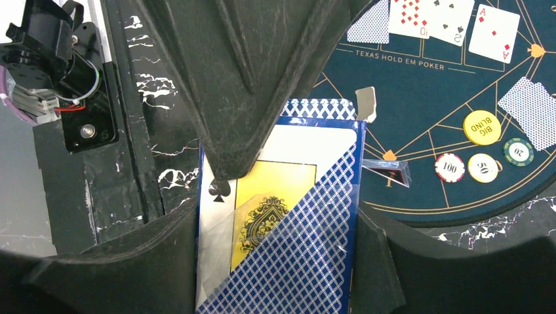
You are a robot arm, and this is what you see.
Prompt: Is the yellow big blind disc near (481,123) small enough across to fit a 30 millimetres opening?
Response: no

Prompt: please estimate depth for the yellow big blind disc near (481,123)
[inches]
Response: 15.6 inches

